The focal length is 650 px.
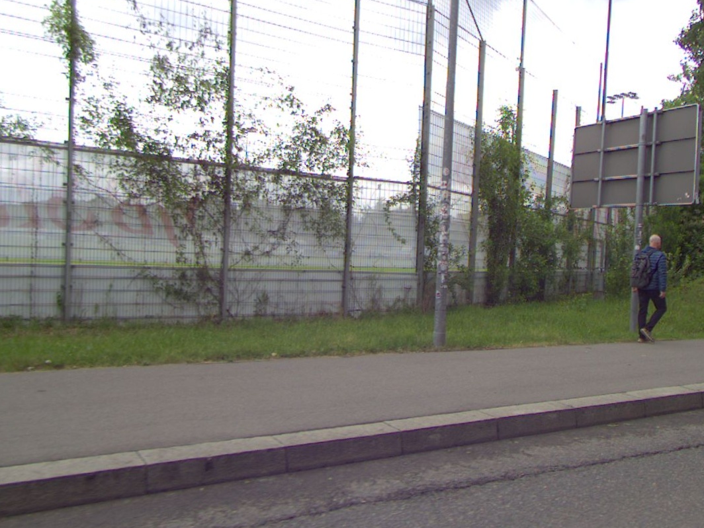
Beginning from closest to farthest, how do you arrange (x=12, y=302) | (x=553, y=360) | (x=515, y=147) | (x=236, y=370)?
(x=236, y=370)
(x=553, y=360)
(x=12, y=302)
(x=515, y=147)

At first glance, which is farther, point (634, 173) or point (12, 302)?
point (634, 173)

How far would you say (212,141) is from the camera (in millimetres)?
10803

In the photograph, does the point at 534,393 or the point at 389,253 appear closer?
the point at 534,393

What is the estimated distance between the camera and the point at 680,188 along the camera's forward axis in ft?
41.4

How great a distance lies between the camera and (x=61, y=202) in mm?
9530

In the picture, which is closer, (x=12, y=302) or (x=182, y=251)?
(x=12, y=302)

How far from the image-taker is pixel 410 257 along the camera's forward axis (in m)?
13.3

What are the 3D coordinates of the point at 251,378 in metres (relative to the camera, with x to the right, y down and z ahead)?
(-1.02, 1.12, 6.64)

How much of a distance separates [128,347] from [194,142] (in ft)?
14.0

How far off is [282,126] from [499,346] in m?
5.27

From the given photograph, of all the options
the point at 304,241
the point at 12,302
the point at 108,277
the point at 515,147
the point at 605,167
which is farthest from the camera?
the point at 515,147

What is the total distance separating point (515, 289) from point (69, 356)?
529 inches

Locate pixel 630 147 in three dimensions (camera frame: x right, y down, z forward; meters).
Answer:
(5.76, -2.31, 13.64)

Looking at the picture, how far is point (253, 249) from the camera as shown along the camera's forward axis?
11.4 m

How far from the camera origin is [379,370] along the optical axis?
728 cm

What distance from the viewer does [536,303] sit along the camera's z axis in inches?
657

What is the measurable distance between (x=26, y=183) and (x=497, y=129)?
11.3m

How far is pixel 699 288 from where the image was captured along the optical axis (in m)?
18.7

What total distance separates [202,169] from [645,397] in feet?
23.9

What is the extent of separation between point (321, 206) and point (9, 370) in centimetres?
655

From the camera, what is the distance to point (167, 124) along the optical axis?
10.3 m

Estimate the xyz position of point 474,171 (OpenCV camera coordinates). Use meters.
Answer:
(2.85, -2.07, 15.32)
